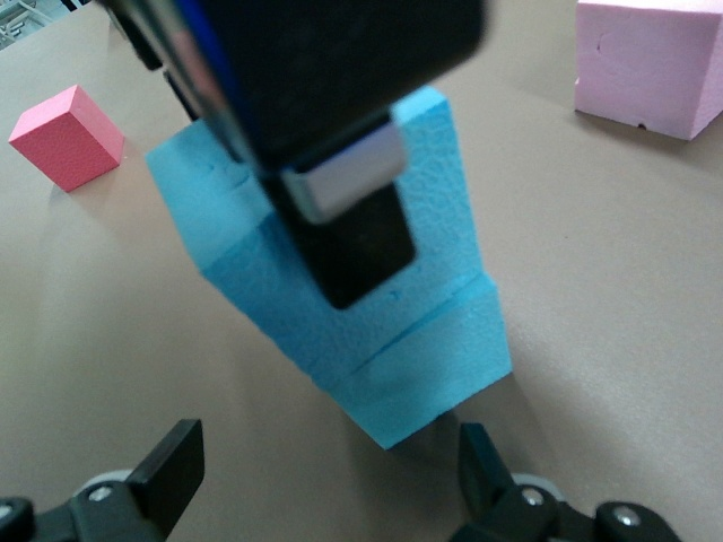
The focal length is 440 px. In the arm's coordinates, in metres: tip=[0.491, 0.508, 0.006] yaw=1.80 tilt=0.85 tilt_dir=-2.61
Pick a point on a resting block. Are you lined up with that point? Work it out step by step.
Resting block: pixel (649, 53)
Spot straight below the gripper: (351, 445)
Error right in the image ≈ 0.161 m
Error up in the image ≈ 0.146 m
Image right, in the arm's axes = (cos(yaw), sin(yaw)) = (cos(1.80), sin(1.80)) = (-0.227, 0.974)
Image up, in the arm's axes = (-sin(yaw), cos(yaw)) = (-0.974, -0.227)
Move = error right × image right + error up × image up = 0.161 × (-0.227, 0.974) + 0.146 × (-0.974, -0.227) = (-0.179, 0.124) m
Goal = tip + move = (0.491, 0.508) + (-0.179, 0.124) = (0.312, 0.632) m
Length of the move = √((-0.179)² + 0.124²) = 0.218 m
Lined up (within 0.02 m)? 0.218 ≥ 0.02, so no
